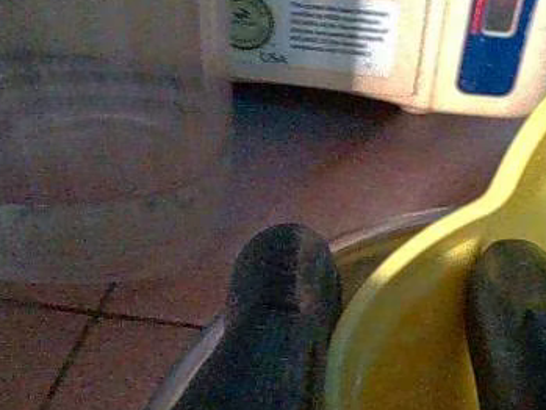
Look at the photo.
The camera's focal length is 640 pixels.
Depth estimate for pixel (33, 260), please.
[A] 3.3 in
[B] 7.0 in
[B]
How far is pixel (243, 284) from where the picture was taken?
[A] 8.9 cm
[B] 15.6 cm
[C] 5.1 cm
[A]
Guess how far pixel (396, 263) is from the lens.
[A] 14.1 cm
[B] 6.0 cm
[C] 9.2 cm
[C]
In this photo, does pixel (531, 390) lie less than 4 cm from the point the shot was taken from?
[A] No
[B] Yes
[A]
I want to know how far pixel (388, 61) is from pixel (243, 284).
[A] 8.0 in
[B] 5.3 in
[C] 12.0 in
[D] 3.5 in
[B]
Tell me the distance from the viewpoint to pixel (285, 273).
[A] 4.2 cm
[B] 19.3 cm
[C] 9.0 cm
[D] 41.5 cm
[C]
